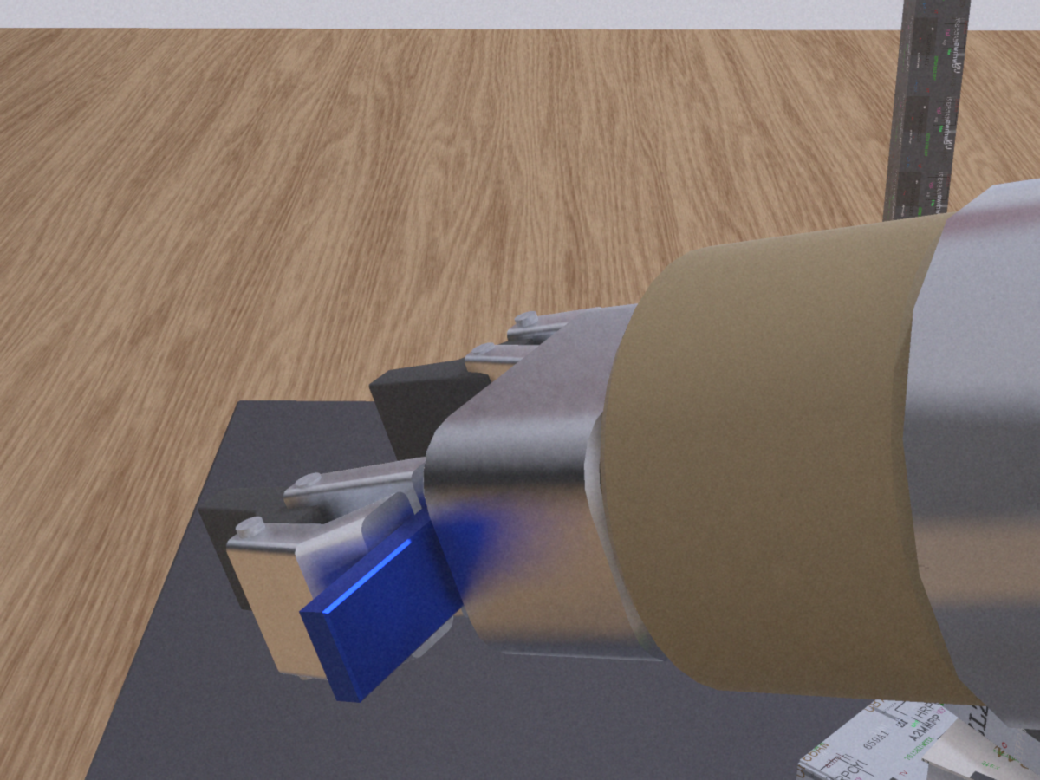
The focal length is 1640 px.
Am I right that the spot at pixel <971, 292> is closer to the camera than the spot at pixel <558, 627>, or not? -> Yes.
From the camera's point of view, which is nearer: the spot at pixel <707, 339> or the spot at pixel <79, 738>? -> The spot at pixel <707, 339>.
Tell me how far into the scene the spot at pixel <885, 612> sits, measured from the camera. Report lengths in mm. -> Approximately 211 millimetres.
